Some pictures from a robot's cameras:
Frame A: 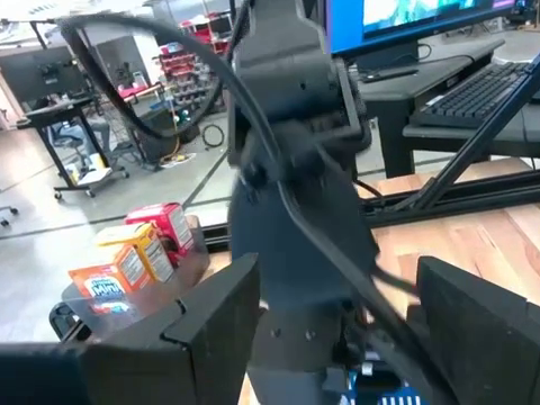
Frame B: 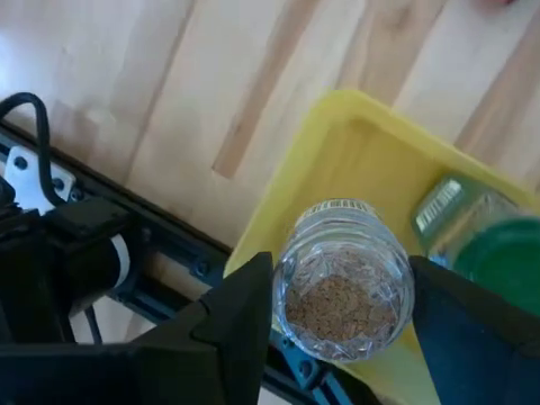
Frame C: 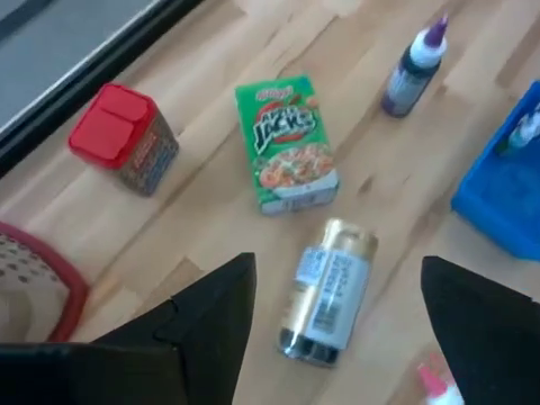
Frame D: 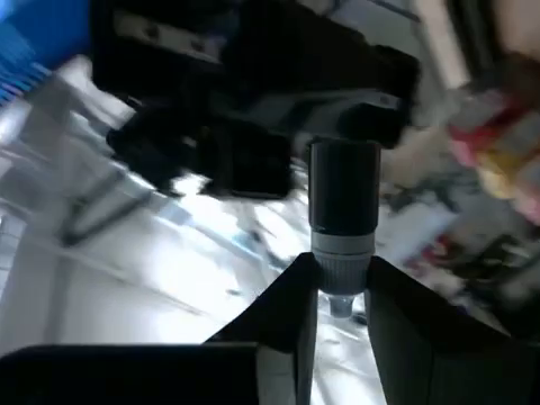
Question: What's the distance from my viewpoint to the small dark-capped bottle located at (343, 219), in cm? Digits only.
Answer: 9

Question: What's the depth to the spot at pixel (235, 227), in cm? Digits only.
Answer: 380

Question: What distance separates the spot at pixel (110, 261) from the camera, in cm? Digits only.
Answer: 340

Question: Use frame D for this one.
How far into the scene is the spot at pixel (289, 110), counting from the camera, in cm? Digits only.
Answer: 18

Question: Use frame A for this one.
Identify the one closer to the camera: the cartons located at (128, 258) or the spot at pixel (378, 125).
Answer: cartons located at (128, 258)

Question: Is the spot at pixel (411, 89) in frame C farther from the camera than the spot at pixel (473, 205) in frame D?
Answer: Nope

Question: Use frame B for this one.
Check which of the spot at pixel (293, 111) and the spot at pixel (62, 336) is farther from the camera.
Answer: spot at pixel (293, 111)

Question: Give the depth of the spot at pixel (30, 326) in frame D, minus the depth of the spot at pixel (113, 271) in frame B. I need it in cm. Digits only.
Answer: 260

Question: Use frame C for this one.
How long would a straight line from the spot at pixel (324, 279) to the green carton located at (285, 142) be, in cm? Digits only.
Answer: 13

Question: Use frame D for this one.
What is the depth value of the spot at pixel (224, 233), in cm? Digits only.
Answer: 383

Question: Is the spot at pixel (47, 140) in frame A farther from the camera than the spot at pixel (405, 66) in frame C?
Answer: Yep

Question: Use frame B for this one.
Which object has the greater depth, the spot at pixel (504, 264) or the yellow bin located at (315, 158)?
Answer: yellow bin located at (315, 158)

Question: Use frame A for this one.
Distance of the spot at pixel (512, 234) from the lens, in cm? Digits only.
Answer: 47

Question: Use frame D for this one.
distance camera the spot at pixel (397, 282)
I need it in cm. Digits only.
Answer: 8

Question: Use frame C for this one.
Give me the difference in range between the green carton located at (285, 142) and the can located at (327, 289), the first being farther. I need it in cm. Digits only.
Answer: 5

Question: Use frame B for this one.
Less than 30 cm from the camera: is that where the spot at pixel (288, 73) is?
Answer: Yep

